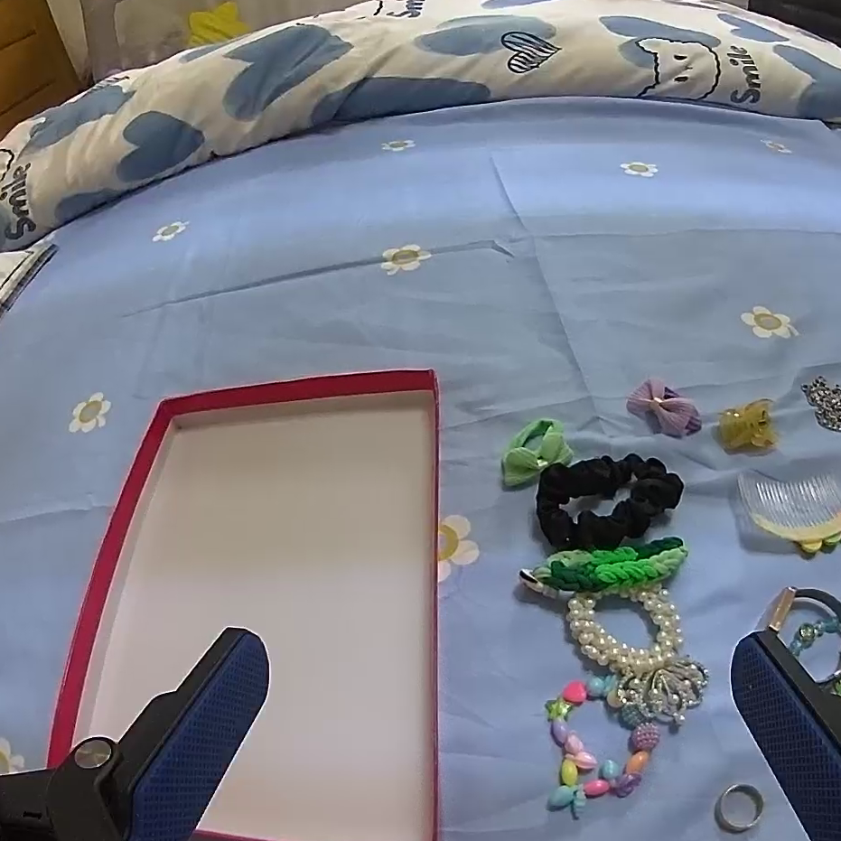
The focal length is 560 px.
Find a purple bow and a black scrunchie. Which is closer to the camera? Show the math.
Purple bow: at (678, 417), depth: about 34.6 cm
Black scrunchie: at (588, 479), depth: about 31.1 cm
Depths: 31.1 < 34.6
Answer: black scrunchie
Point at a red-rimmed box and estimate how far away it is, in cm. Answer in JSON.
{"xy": [277, 511], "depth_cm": 32.6}
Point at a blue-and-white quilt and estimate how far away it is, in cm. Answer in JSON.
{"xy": [437, 51], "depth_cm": 66.5}
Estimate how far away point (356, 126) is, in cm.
71.2
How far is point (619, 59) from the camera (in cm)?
70.2
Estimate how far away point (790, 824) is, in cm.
19.9
